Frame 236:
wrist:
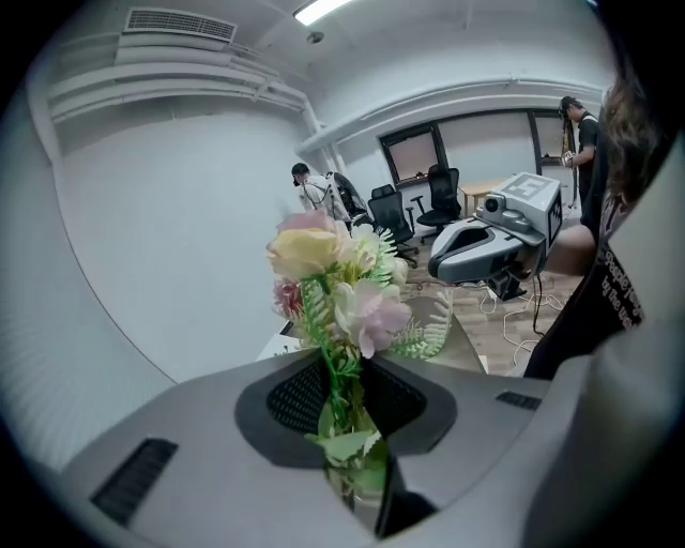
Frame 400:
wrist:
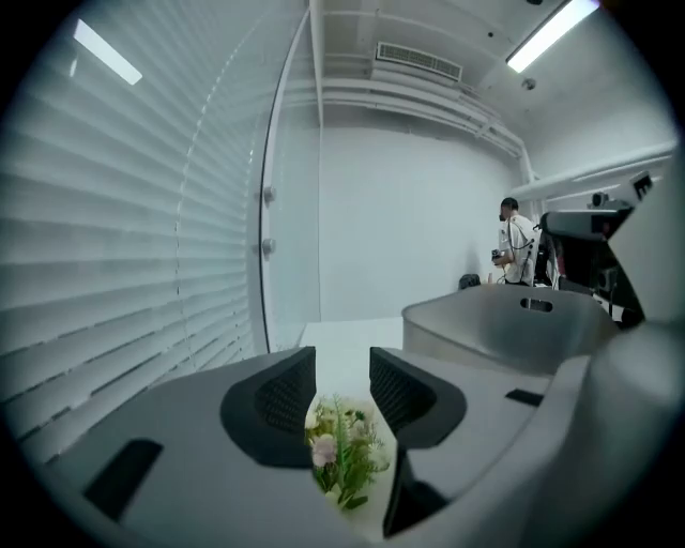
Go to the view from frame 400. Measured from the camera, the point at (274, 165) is 1.2 feet away.
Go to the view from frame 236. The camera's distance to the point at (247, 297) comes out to 4.6 feet.
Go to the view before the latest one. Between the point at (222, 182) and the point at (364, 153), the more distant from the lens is the point at (364, 153).
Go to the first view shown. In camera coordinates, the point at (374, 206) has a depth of 7.9 feet.
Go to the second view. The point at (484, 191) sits 5.6 feet from the camera.
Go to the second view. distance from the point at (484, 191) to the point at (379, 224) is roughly 5.7 feet
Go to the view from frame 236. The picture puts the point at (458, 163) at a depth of 6.8 feet.
